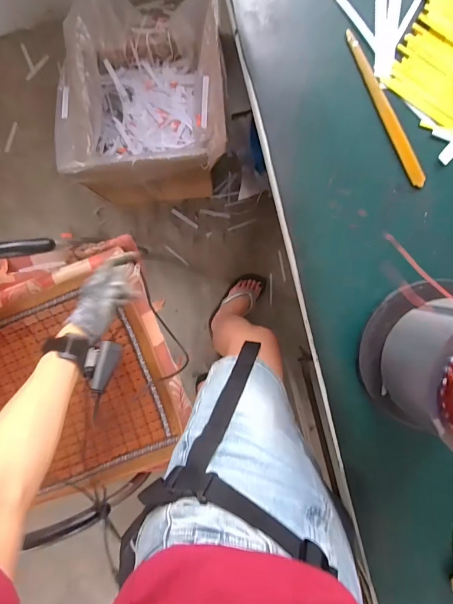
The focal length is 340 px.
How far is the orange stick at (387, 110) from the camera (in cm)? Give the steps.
Endpoints: (346, 30), (421, 188)
Real size: about 22.6 cm
Size in pixels = sqrt((421 - 346)^2 + (188 - 30)^2) = 175 px
Depth = focal length * real size / size in pixels = 340 * 22.6 / 175 = 43.9 cm
